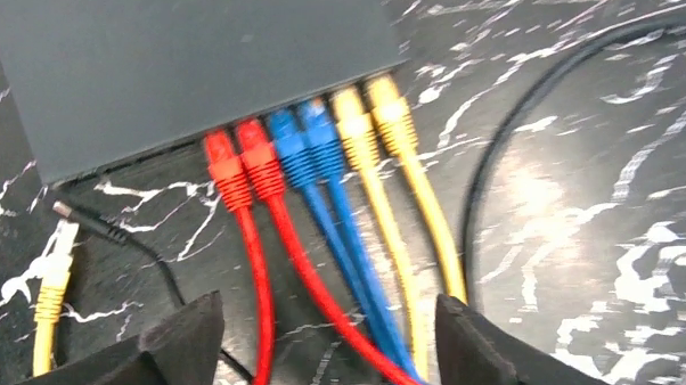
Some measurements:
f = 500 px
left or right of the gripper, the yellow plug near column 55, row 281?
Left.
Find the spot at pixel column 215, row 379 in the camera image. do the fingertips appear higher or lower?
Higher.
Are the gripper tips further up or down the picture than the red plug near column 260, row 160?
Down.
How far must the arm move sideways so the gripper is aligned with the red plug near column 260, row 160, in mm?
Left 31 millimeters.
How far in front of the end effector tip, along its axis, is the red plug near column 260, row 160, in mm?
82 millimeters.
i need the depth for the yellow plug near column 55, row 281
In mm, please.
212 millimeters.
